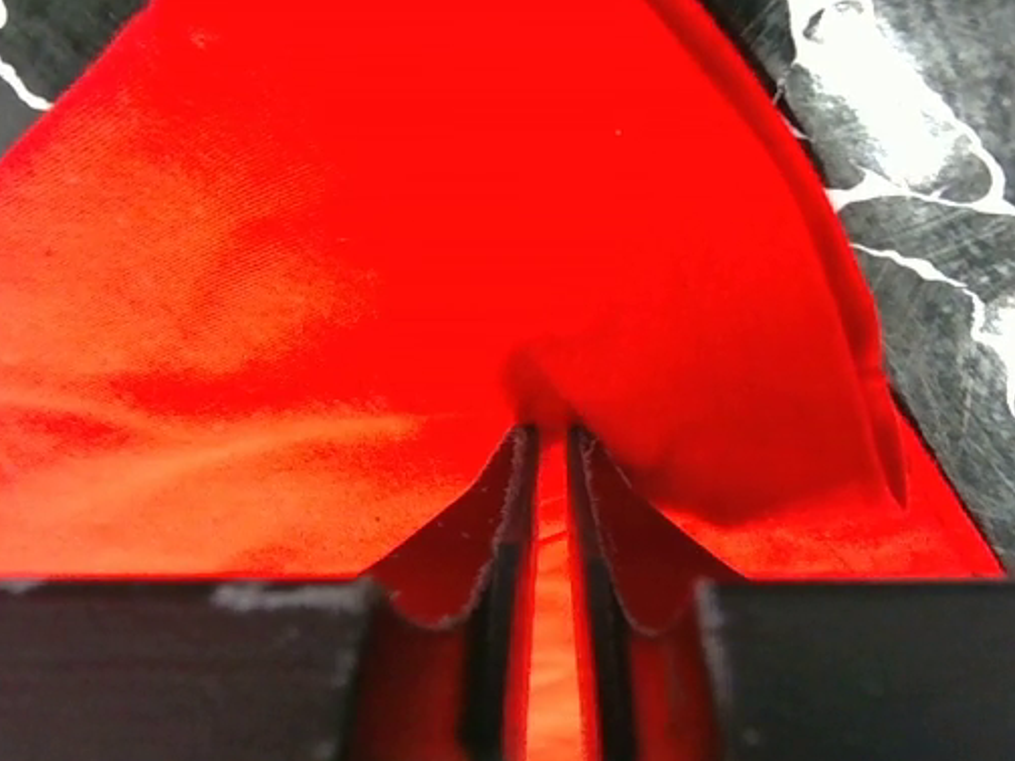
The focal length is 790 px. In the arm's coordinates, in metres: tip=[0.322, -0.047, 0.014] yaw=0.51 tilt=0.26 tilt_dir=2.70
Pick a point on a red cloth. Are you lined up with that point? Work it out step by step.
Red cloth: pixel (422, 174)
Going straight down, the gripper lands at: (551, 439)
Gap right in the image ≈ -0.018 m
Gap up in the image ≈ 0.055 m
Image right, in the arm's axes = (cos(yaw), sin(yaw)) = (cos(0.51), sin(0.51)) = (0.873, 0.488)
Image up, in the arm's axes = (-sin(yaw), cos(yaw)) = (-0.488, 0.873)
Move = gap right * image right + gap up * image up = -0.018 * (0.873, 0.488) + 0.055 * (-0.488, 0.873) = (-0.043, 0.039) m
New position = tip + move = (0.322, -0.047) + (-0.043, 0.039) = (0.279, -0.008) m
Length of the move = sqrt((-0.043)^2 + 0.039^2) = 0.058 m
Lined up (within 0.02 m)? 0.058 >= 0.02, so no
